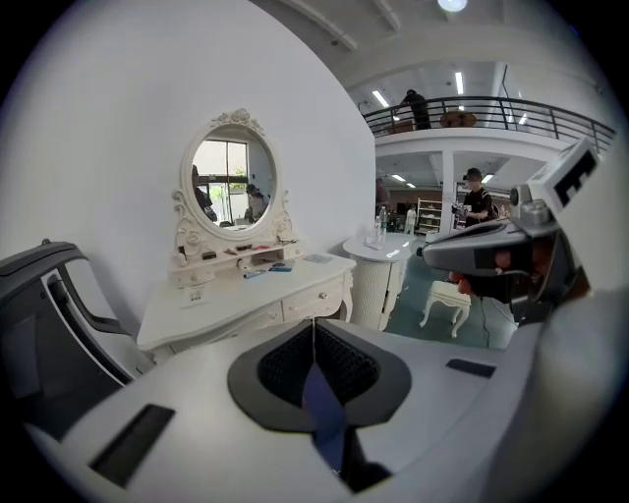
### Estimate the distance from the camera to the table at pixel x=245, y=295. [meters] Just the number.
0.50

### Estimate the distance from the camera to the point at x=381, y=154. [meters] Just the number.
2.84

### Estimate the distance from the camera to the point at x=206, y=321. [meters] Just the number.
0.35

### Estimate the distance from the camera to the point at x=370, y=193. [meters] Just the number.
1.71

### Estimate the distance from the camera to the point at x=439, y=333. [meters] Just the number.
1.05

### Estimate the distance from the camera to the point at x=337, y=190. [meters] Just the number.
1.23

